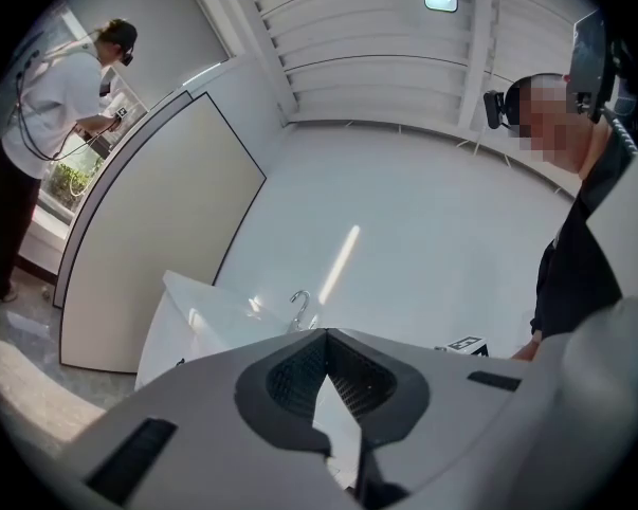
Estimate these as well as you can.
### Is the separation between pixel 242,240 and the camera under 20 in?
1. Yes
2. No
2.

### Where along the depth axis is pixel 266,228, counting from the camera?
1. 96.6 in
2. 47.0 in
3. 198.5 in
2.

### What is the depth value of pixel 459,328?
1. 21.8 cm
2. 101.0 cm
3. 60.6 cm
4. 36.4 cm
3.

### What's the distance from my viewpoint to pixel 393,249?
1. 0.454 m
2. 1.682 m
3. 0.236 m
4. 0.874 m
4.

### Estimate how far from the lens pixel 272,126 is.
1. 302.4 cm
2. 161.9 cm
2.

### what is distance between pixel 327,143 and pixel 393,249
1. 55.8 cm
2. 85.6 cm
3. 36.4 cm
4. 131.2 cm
4.

